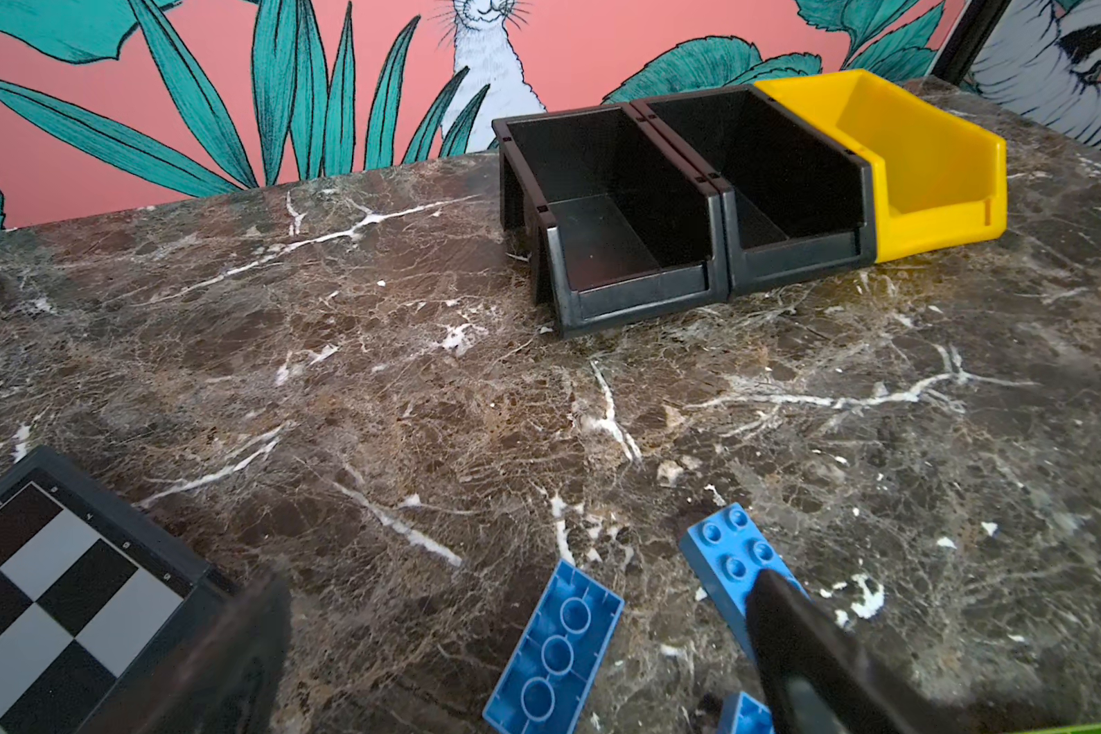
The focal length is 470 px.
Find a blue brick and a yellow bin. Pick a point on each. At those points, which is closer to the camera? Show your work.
Blue brick: pixel (538, 699), depth: about 18.4 cm
Yellow bin: pixel (939, 159), depth: about 38.1 cm
Compare the depths: 18.4 < 38.1
Closer: blue brick
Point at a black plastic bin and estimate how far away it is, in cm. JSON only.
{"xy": [617, 208], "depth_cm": 42.7}
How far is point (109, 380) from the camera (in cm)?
31.0
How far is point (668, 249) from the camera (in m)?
0.356
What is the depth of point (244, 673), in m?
0.080
